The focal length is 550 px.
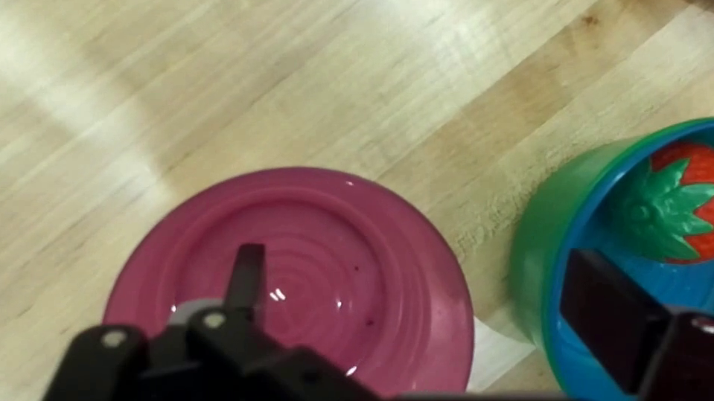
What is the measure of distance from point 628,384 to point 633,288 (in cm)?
2.3

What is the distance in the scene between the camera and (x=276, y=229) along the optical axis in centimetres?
19.6

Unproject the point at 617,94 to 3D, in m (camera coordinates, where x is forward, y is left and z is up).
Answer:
(0.231, -0.105, 0.043)

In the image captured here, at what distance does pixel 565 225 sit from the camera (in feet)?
0.586

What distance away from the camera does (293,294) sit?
20.1 centimetres

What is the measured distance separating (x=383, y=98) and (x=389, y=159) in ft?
0.078

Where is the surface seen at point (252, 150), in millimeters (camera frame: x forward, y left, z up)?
(205, 40, 19)

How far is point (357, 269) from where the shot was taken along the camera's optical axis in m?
0.202

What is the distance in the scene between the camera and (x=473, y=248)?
9.05 inches

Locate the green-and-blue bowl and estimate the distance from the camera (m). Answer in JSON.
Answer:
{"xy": [536, 236], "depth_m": 0.200}

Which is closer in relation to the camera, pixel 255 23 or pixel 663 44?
pixel 255 23

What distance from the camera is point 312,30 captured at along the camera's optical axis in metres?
0.202

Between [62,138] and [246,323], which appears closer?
[246,323]

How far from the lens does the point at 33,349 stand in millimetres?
198

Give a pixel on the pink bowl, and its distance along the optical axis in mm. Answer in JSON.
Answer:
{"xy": [316, 225], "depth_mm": 199}

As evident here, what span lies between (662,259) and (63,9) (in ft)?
0.739

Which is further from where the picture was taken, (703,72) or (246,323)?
(703,72)

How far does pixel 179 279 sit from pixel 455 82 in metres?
0.127

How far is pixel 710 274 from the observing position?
9.26 inches
